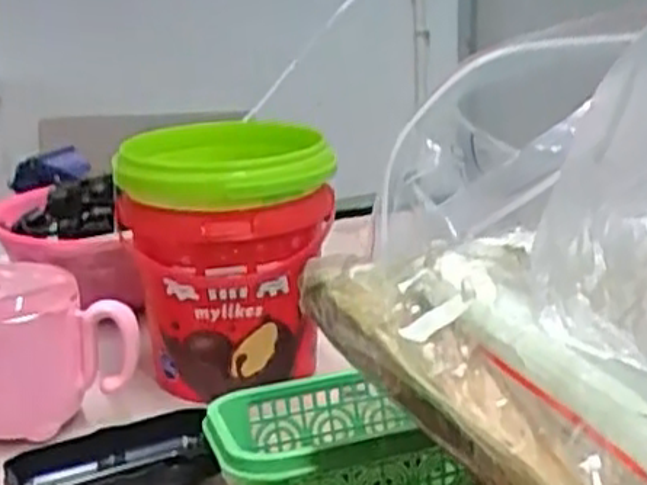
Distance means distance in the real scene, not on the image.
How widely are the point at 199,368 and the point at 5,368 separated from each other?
0.382 ft

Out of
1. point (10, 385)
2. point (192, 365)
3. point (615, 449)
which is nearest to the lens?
point (615, 449)

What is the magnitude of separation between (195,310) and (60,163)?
427 millimetres

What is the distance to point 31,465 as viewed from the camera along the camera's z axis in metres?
0.472

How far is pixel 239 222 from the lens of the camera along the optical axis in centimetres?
52.0

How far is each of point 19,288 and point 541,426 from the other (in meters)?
0.359

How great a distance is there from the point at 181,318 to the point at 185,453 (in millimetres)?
84

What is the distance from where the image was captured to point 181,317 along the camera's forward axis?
55.0cm

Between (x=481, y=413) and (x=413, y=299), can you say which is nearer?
(x=481, y=413)

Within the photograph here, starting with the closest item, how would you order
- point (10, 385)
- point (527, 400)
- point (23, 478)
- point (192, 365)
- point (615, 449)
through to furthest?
point (615, 449), point (527, 400), point (23, 478), point (10, 385), point (192, 365)

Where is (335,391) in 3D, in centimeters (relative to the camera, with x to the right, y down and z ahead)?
(0.6, 7.8, 48.2)

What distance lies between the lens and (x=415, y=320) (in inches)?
12.75

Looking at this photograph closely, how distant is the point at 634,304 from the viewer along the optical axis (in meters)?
0.287

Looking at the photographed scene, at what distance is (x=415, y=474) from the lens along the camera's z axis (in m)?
0.414

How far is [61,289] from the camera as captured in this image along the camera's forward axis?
0.534 meters

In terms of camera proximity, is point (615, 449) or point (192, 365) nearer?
point (615, 449)

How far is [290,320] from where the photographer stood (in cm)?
56.3

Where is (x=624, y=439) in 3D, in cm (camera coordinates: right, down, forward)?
(7.3, 4.8, 22.3)

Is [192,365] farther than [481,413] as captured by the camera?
Yes

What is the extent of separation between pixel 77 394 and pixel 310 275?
210mm

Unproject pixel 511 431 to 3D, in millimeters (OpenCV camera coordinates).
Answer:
(51, 52, 253)

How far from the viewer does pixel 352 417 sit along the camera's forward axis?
0.483m

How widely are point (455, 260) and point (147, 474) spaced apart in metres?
0.234
